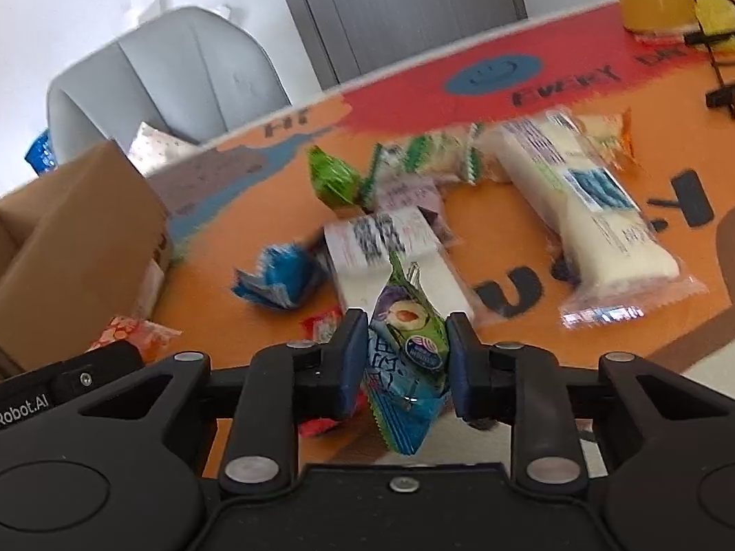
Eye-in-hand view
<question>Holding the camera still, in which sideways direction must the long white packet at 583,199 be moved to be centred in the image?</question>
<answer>left</answer>
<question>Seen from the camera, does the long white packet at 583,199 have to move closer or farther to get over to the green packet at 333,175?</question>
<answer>farther</answer>
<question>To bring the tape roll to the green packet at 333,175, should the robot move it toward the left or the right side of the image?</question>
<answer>left</answer>
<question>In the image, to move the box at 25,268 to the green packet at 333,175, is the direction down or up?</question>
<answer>up</answer>
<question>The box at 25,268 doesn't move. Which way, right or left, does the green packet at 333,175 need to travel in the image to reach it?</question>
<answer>left</answer>
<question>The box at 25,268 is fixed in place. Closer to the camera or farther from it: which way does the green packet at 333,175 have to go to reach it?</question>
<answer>closer</answer>
